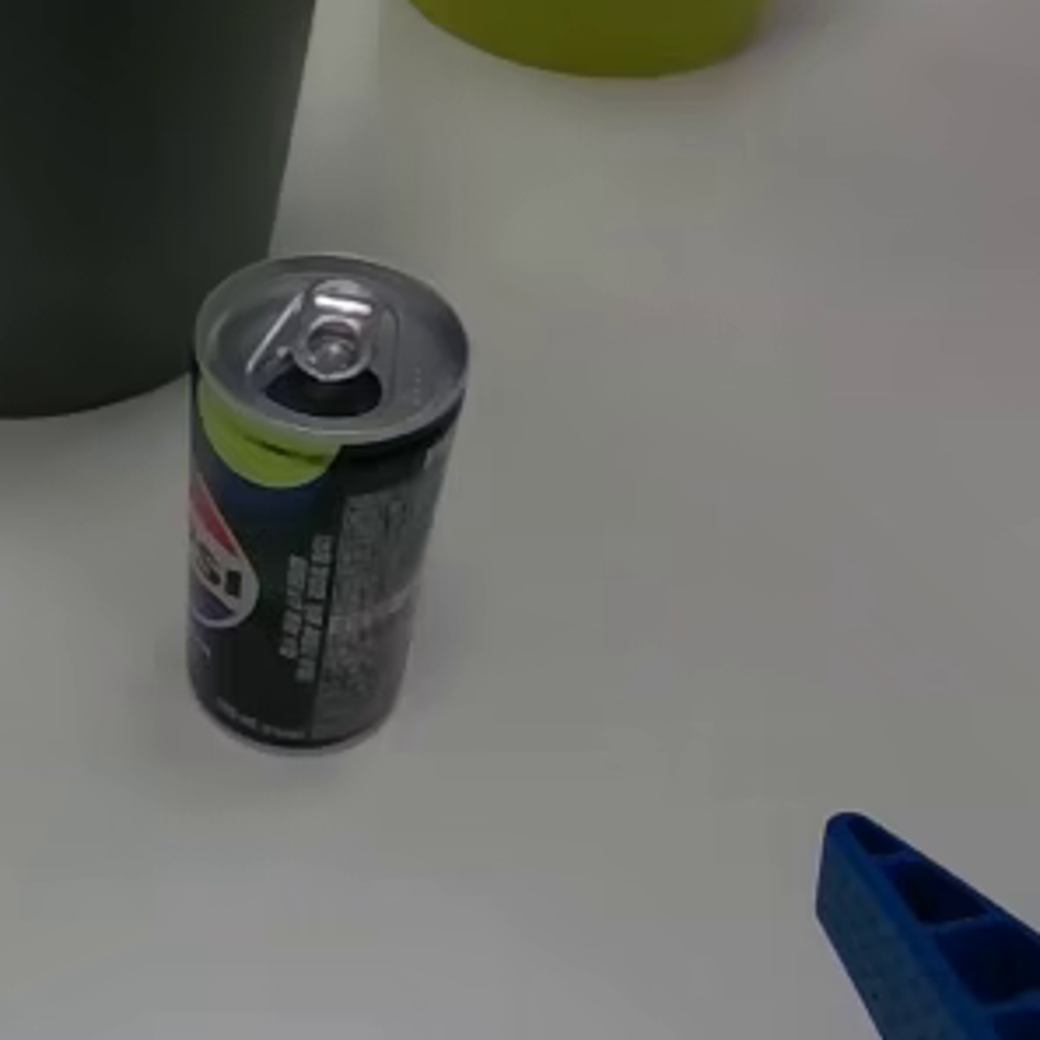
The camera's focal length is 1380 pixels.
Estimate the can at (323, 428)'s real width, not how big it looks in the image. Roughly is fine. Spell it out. Five centimetres.
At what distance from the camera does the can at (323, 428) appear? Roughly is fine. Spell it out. Twenty-four centimetres.
